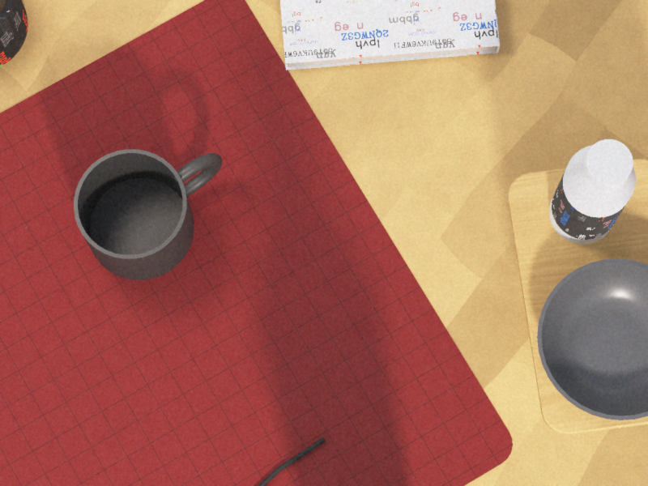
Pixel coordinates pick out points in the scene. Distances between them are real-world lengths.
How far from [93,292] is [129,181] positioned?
9.2 centimetres

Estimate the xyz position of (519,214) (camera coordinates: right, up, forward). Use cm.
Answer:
(13.9, 2.0, 132.4)

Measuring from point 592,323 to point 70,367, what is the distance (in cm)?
40.3

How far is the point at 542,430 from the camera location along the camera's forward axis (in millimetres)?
1412

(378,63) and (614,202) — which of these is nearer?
(614,202)

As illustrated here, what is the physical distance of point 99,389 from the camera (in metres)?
1.42

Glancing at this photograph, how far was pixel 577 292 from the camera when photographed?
129.6 cm

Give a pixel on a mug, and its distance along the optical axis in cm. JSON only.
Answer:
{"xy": [139, 211], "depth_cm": 144.7}

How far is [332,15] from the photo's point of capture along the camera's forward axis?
4.818 feet

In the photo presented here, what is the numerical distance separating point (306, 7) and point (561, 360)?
0.37 metres

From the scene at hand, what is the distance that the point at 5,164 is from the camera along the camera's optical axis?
1.46m

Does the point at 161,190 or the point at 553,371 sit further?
the point at 161,190

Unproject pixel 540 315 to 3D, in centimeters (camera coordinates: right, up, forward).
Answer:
(14.9, -5.0, 127.8)

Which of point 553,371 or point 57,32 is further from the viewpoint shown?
point 57,32

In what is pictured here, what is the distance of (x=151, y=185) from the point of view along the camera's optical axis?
1452 millimetres

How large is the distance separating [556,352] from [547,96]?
26.5 cm

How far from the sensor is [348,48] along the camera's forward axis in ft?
4.80

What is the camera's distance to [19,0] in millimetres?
1440

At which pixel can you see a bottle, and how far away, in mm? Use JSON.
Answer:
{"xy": [593, 192], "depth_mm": 1212}
